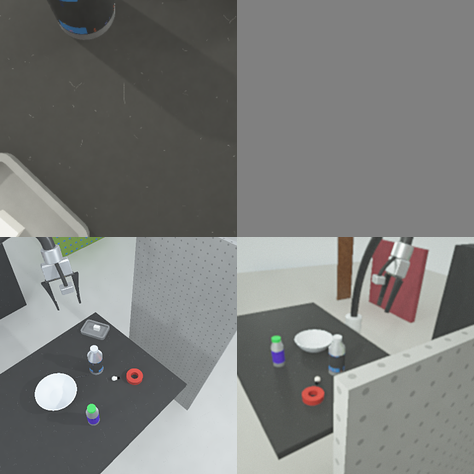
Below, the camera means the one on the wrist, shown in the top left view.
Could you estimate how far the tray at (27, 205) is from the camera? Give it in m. 0.312m
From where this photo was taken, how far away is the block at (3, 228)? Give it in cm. 29.1cm
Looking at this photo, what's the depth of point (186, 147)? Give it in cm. 31.9cm
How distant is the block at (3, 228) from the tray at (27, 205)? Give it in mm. 31mm
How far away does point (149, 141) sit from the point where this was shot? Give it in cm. 32.0cm
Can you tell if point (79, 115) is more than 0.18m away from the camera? yes
